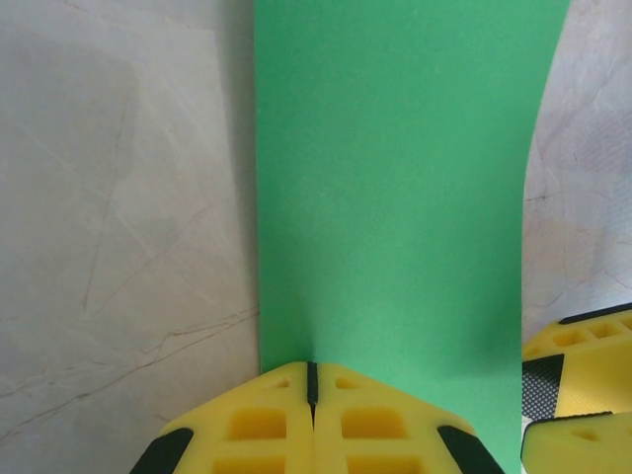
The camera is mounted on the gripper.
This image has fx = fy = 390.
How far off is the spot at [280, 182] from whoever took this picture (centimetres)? 7.9 cm
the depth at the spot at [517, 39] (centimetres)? 11.0 cm
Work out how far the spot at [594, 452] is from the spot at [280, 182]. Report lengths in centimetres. 9.8 cm
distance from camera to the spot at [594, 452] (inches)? 3.6 in
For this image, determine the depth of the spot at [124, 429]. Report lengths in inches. 2.9 in
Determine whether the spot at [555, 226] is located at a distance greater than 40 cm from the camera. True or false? False
